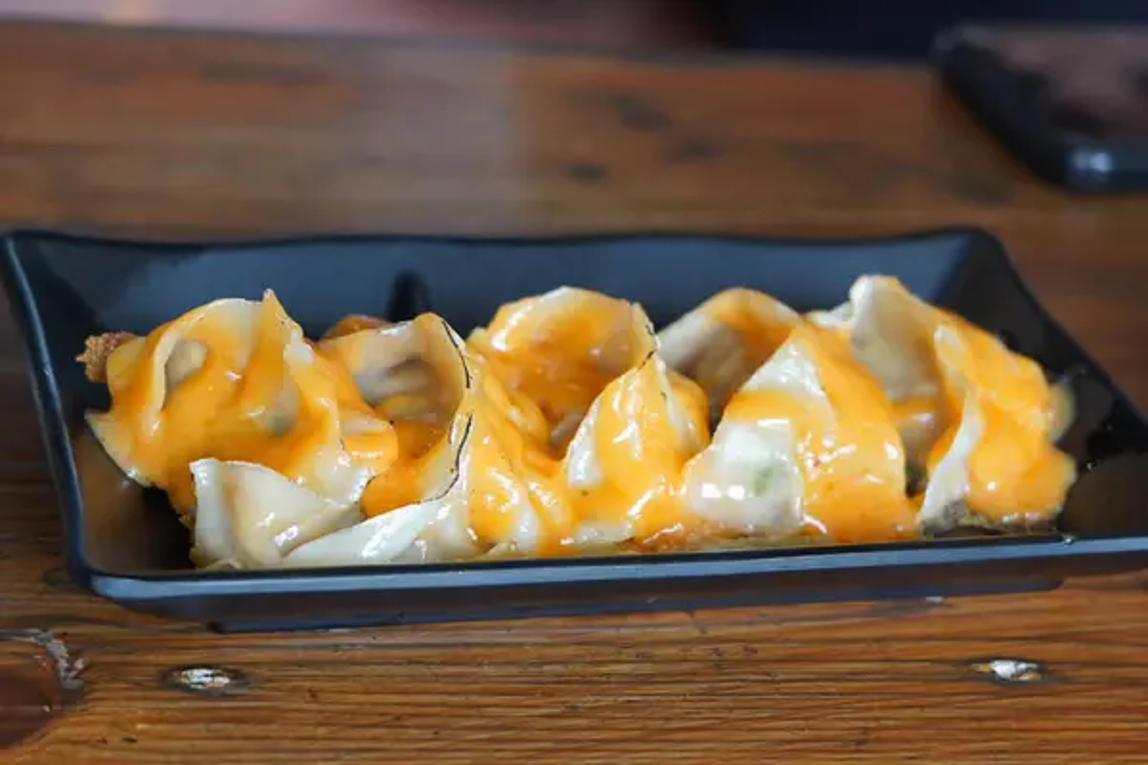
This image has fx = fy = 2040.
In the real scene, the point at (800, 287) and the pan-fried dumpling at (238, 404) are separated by 15.0 cm, point to point.
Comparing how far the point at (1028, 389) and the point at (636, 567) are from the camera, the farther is the point at (1028, 389).
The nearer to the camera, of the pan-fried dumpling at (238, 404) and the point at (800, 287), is the pan-fried dumpling at (238, 404).
